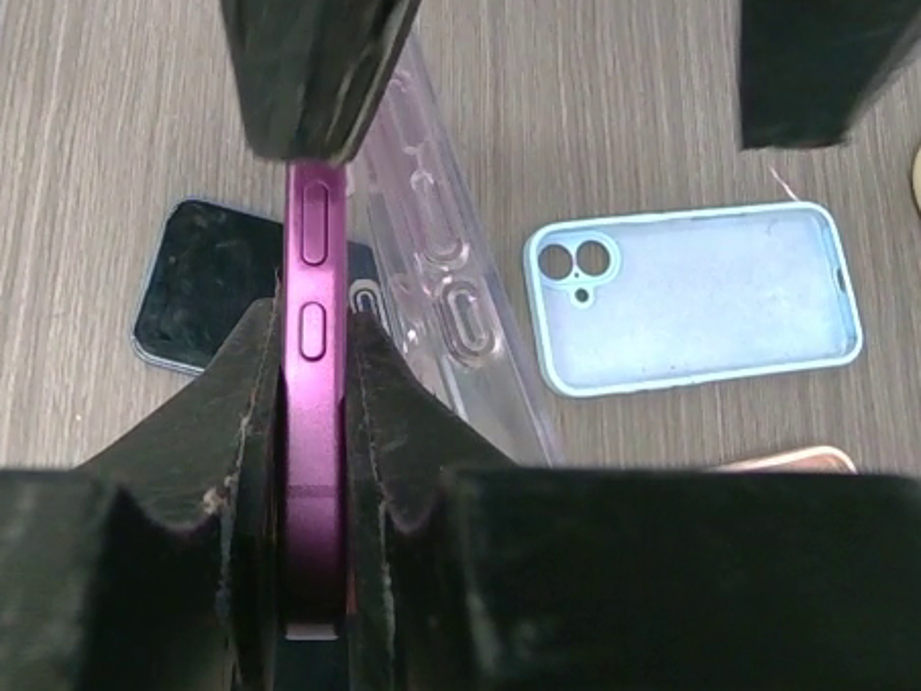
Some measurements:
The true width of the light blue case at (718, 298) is 7.6 centimeters.
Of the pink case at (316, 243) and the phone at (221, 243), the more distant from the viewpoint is the phone.
